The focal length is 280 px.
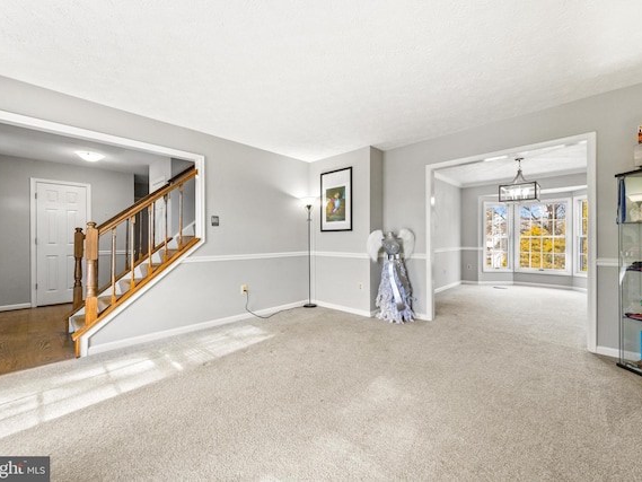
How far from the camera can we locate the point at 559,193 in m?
5.99

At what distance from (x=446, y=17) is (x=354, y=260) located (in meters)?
3.03

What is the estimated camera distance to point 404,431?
1.60 m

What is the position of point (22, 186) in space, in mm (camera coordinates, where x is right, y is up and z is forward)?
(-4693, 852, 4700)

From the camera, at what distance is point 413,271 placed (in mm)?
3938

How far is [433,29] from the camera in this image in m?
1.79

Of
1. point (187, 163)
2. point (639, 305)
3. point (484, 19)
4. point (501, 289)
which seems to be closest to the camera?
point (484, 19)

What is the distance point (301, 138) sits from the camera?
3.72 m

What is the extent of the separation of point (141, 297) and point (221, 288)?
881 millimetres

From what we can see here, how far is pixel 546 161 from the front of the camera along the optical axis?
4.80 m

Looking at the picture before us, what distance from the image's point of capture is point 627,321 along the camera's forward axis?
2.40m

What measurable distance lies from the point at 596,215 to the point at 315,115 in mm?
2926

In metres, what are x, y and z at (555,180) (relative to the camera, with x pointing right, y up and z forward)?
(4.86, 1.26, 5.68)

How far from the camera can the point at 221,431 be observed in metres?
1.66

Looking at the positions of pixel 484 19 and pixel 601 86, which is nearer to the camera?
pixel 484 19

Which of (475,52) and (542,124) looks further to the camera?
(542,124)

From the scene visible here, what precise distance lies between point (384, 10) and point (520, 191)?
418 centimetres

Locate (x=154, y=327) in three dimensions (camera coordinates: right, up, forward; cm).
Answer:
(-181, -95, 319)

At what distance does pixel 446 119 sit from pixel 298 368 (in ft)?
9.87

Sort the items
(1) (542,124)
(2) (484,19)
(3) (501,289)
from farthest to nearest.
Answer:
(3) (501,289) → (1) (542,124) → (2) (484,19)

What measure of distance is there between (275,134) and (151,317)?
2.55m

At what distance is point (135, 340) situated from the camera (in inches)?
121

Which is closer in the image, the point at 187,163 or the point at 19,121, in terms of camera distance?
the point at 19,121
